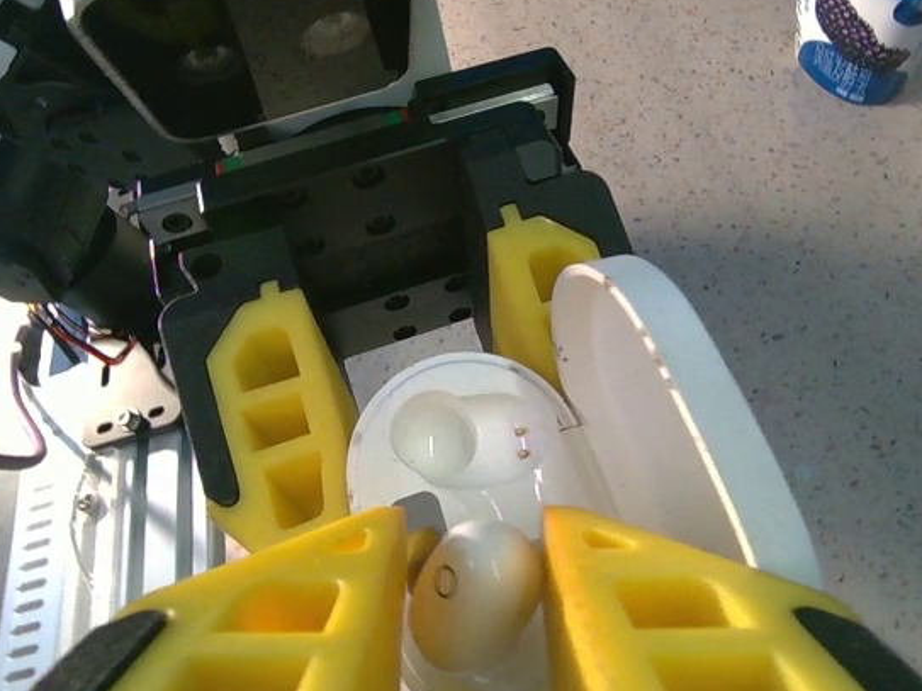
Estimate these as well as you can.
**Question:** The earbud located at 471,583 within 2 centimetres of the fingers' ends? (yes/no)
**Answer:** Yes

